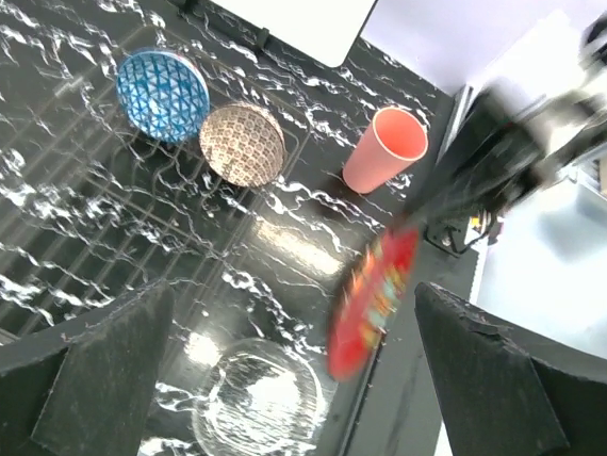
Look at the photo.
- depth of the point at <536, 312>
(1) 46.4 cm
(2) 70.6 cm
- 2
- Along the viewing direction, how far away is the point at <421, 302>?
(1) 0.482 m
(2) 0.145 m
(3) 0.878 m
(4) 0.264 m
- 2
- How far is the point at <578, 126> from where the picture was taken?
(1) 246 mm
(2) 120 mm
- 1
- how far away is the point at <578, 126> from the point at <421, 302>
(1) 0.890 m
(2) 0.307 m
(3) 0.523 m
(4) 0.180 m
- 4
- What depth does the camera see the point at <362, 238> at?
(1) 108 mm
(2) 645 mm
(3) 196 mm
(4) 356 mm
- 2
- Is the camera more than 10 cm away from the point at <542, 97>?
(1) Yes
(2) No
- 1
